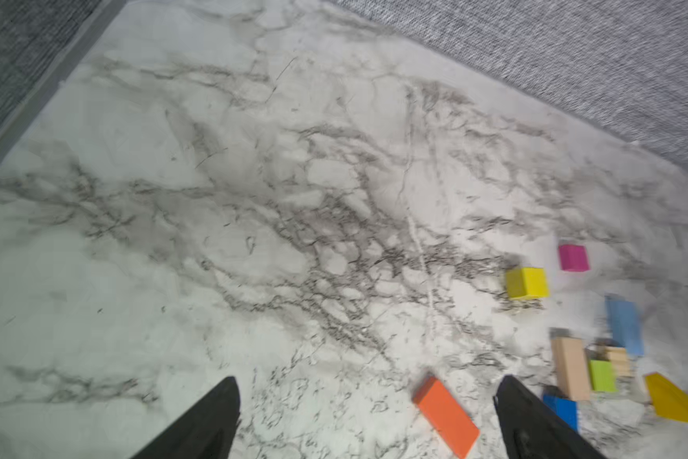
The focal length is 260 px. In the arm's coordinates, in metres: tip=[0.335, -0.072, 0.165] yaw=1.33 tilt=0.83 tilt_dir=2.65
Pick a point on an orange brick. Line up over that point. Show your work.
Orange brick: pixel (446, 417)
Where the gripper would land: (316, 361)
Offset right in the image ≈ 0.118 m
Offset up in the image ≈ -0.046 m
Image right, in the arm's axes = (cos(yaw), sin(yaw)) = (cos(1.33), sin(1.33)) = (0.238, 0.971)
Image up, in the arm's axes = (-sin(yaw), cos(yaw)) = (-0.971, 0.238)
Move = offset right × image right + offset up × image up = 0.118 × (0.238, 0.971) + (-0.046) × (-0.971, 0.238) = (0.073, 0.104) m
New position = tip + move = (0.335, -0.072) + (0.073, 0.104) = (0.408, 0.032) m
Distance to move = √(0.073² + 0.104²) = 0.127 m
Already lined up (within 0.02 m)? 0.127 ≥ 0.02, so no
